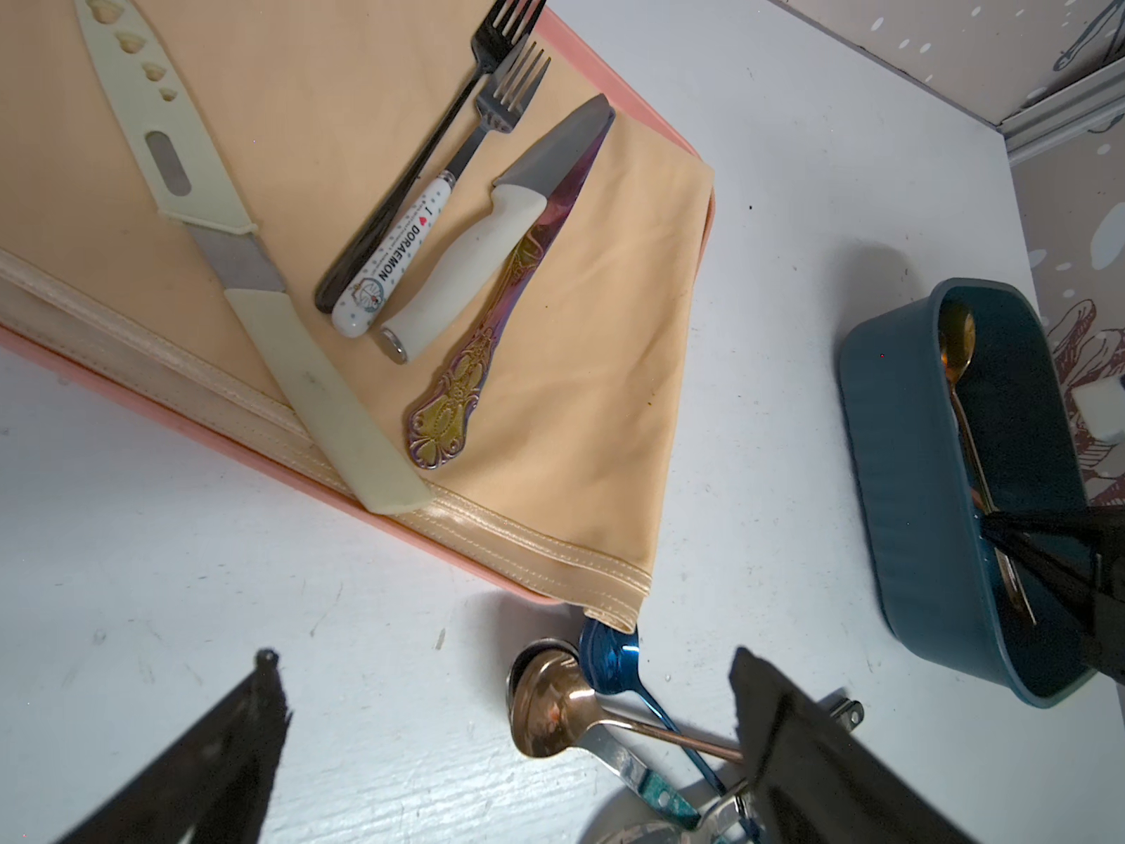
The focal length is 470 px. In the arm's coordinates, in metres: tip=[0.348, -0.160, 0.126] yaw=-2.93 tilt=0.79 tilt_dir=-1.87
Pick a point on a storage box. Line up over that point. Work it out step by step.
Storage box: at (896, 453)
Spot straight below the gripper: (390, 598)
Gap right in the image ≈ 0.305 m
Gap up in the image ≈ 0.064 m
Image right, in the arm's axes = (cos(yaw), sin(yaw)) = (cos(-2.93), sin(-2.93)) = (-0.978, -0.210)
Image up, in the arm's axes = (-sin(yaw), cos(yaw)) = (0.210, -0.978)
Move = gap right × image right + gap up × image up = 0.305 × (-0.978, -0.210) + 0.064 × (0.210, -0.978) = (-0.285, -0.127) m
New position = tip + move = (0.348, -0.160) + (-0.285, -0.127) = (0.063, -0.287) m
Length of the move = √((-0.285)² + (-0.127)²) = 0.312 m
Lined up to begin with (within 0.02 m)? 0.312 ≥ 0.02, so no
